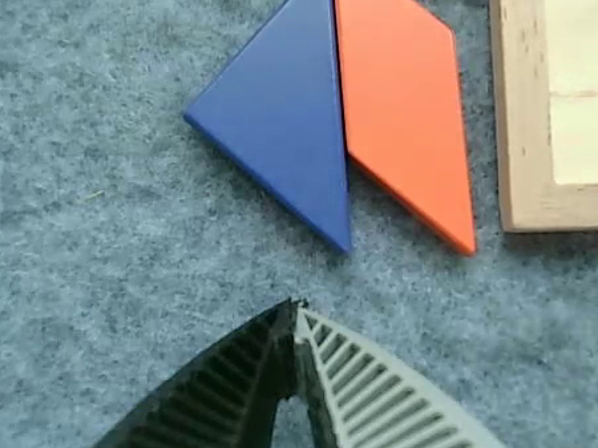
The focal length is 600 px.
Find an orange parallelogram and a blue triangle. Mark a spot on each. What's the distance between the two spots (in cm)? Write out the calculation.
Orange parallelogram: at (400, 85), depth ≈ 12.8 cm
Blue triangle: at (270, 111), depth ≈ 12.7 cm
Difference in the image plane ≈ 2.8 cm
Depth difference = 12.8 - 12.7 = 0.1 cm
Straight-line distance = √(difference in the image plane² + depth difference²) = √(2.8² + 0.1²) = 2.8 cm
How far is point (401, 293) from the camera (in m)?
0.132
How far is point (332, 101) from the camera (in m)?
0.127
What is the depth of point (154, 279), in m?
0.134
